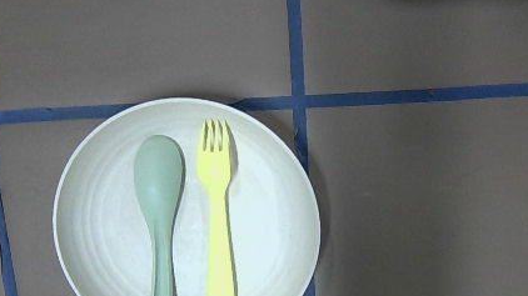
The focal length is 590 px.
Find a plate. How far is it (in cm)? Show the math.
Location: (274, 227)
Opposite edges: (53, 214), (319, 236)
Apparent size = √((319 - 53)² + (236 - 214)²) = 267 px
Actual size ≈ 20.2 cm
Distance from the camera = focal length · actual size / apparent size = 590 · 20.2 / 267 = 44.6 cm
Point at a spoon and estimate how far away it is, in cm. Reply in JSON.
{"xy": [160, 227], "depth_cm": 45.4}
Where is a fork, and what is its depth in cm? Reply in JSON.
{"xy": [220, 230], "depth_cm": 45.2}
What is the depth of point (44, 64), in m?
0.435
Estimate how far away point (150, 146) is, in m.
0.444
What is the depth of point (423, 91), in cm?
44.2
